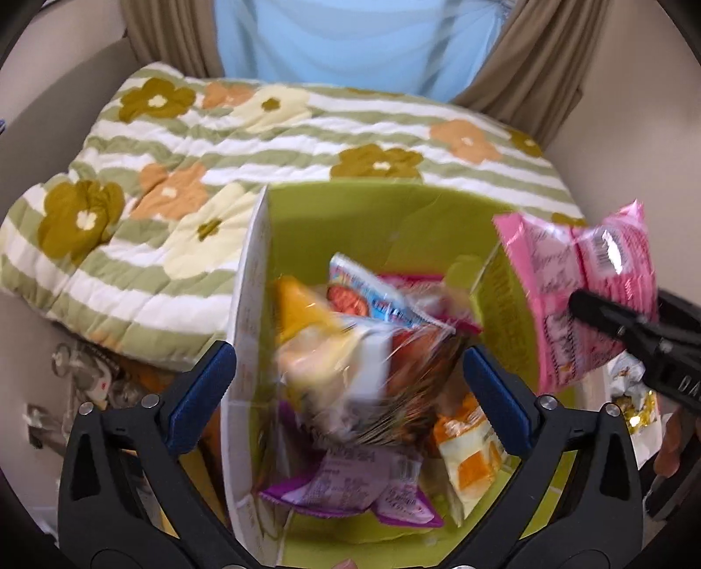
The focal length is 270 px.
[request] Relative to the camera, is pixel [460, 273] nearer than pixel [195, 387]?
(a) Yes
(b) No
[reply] b
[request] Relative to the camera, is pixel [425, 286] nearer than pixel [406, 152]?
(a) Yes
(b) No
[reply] a
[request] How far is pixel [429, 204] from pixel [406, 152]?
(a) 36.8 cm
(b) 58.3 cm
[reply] b
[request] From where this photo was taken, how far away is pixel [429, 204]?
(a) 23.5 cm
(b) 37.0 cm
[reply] a
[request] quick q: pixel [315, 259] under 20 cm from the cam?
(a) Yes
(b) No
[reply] b
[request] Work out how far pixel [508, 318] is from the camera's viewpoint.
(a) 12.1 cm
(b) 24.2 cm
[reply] b
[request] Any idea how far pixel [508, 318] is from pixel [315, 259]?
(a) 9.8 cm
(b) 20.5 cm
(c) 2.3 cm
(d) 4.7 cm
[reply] b
